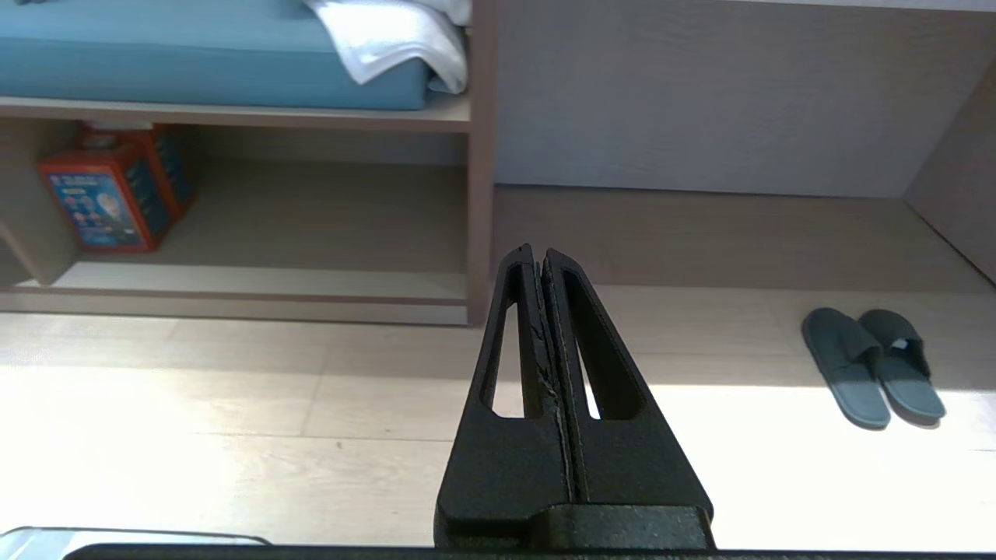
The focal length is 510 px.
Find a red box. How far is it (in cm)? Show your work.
Pixel: (102, 181)
Edge pixels: (86, 150), (130, 251)
Apparent size = √((130 − 86)² + (251 − 150)²) = 110 px
Physical size ≈ 19.8 cm
Distance from the camera = focal length × physical size / apparent size = 510 × 19.8 / 110 = 91.8 cm
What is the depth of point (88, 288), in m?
0.930
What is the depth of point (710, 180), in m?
1.368
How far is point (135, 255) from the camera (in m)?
0.993
